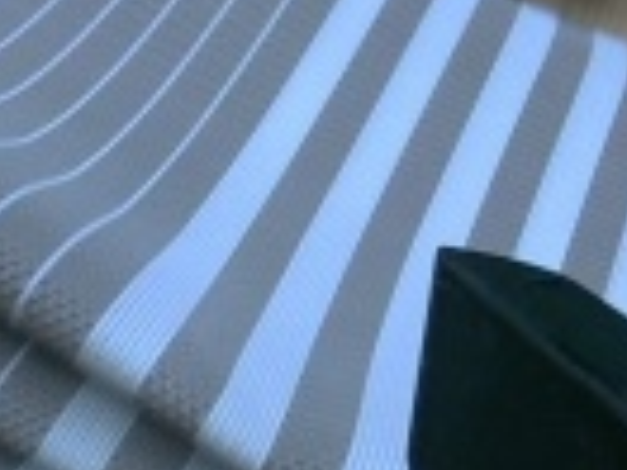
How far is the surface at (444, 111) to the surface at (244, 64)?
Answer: 5 cm or so.
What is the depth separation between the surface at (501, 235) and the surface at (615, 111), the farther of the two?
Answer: Around 4 cm deeper.
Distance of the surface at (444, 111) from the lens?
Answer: About 30 cm.
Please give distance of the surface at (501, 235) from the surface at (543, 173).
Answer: About 3 cm.
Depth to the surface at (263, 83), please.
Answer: Around 28 cm.
